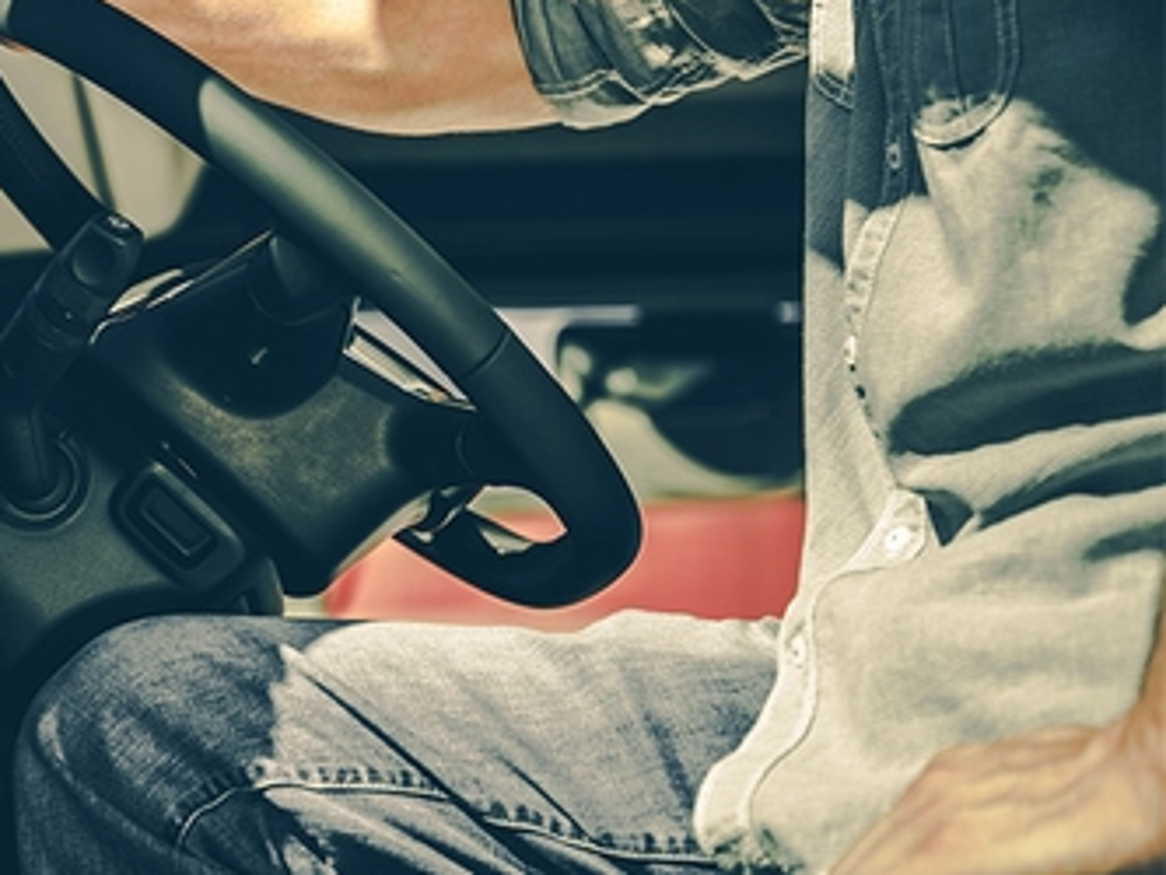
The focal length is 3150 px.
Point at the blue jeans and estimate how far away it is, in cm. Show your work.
Location: (383, 747)
Opposite edges: (19, 761), (747, 726)
Span in the image = √((747 − 19)² + (761 − 726)²) = 729 px
Actual span ≈ 37.0 cm
Depth = focal length × actual span / span in the image = 3150 × 37.0 / 729 = 159.9 cm
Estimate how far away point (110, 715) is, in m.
1.560
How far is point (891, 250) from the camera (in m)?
1.627
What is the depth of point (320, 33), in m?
2.057
